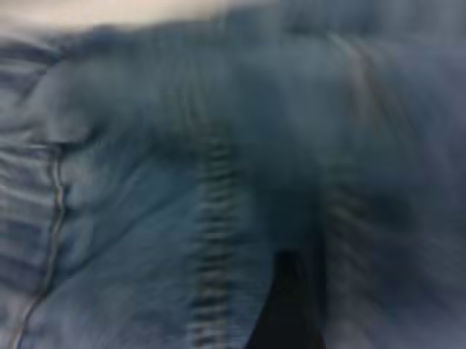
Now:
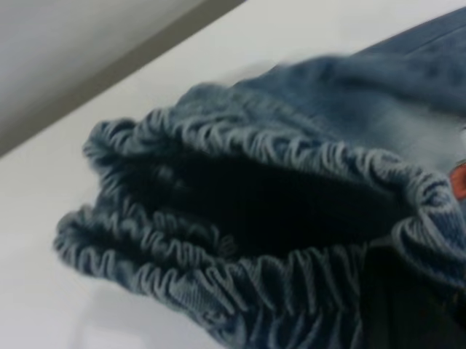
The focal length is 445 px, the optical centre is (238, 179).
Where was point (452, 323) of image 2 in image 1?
on the gripper
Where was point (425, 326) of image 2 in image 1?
on the gripper
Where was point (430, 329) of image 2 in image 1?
on the gripper
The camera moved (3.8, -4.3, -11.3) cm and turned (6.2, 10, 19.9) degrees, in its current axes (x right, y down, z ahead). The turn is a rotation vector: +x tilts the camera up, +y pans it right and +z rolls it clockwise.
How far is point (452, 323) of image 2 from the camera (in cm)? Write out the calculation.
Match in image 1: it moves with the camera, so can't triangulate
Depth by eye ≈ 9.2 cm
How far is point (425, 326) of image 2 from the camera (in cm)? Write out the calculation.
Match in image 1: it moves with the camera, so can't triangulate
Depth by eye ≈ 8.8 cm
